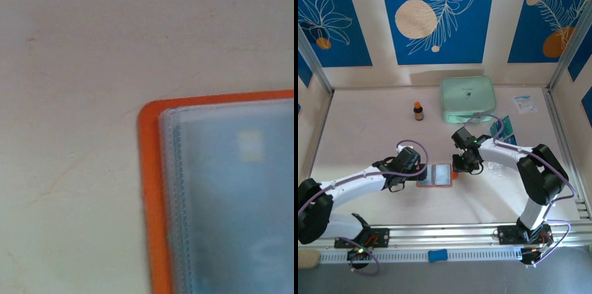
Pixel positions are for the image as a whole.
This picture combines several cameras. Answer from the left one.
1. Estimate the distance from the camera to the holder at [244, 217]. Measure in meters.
0.148 meters.
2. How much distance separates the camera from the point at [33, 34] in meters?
0.134 meters.
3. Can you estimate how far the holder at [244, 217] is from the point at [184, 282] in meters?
0.033 meters.
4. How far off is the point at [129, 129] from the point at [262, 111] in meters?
0.054 meters.
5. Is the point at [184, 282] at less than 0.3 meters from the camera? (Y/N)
Y.
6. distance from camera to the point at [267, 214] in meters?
0.150 meters.
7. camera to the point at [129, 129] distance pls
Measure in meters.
0.142 meters.
